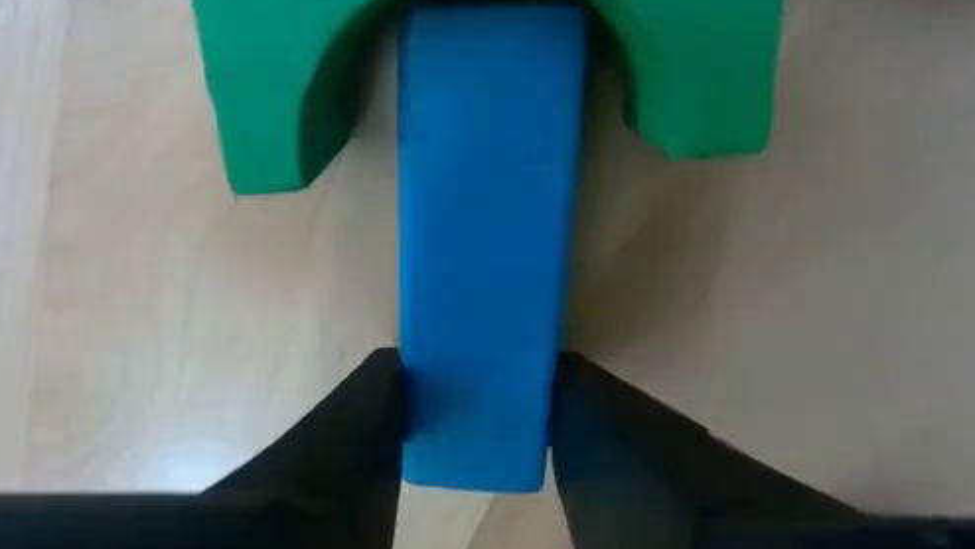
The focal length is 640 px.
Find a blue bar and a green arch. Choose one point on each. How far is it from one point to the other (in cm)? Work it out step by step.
Blue bar: pixel (484, 234), depth ≈ 8.9 cm
Green arch: pixel (672, 8), depth ≈ 6.8 cm
Offset across the image ≈ 2.9 cm
Depth offset = 8.9 - 6.8 = 2.1 cm
Distance = sqrt(offset across the image^2 + depth offset^2) = sqrt(2.9^2 + 2.1^2) = 3.6 cm
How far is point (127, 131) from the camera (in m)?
0.106
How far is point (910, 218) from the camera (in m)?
0.101
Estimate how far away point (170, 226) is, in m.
0.112
